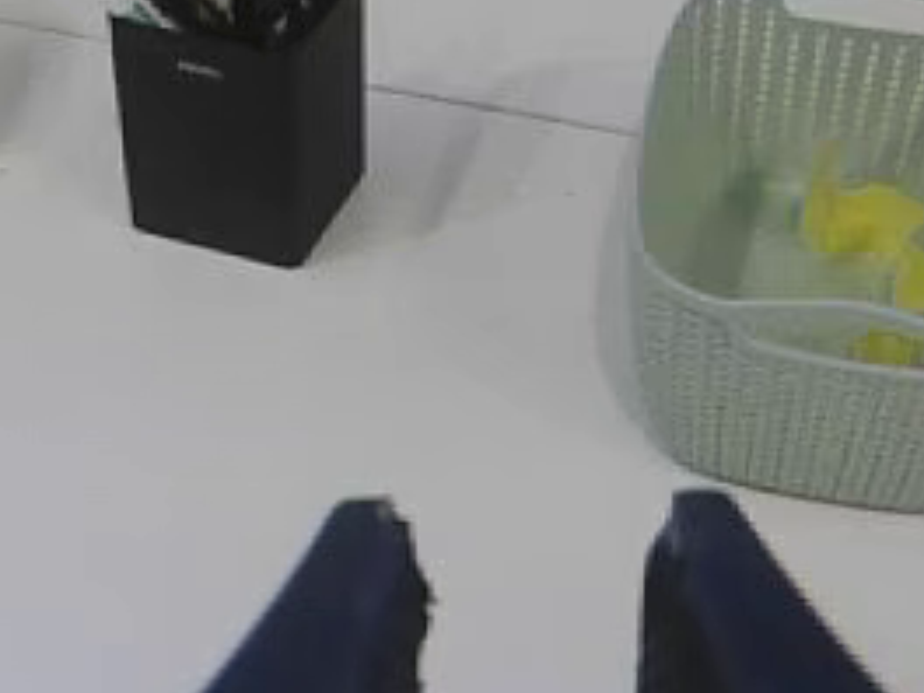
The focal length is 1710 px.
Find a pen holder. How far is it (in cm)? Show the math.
Position in the image: (239, 131)
Edge pixels: (120, 110), (362, 110)
Size in pixels = 362 - 120 = 242 px
Physical size: about 9.4 cm
Distance = focal length * physical size / size in pixels = 1710 * 9.4 / 242 = 66.4 cm
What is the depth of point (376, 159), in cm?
73.2
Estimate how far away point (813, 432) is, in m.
0.557
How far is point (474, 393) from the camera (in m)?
0.621
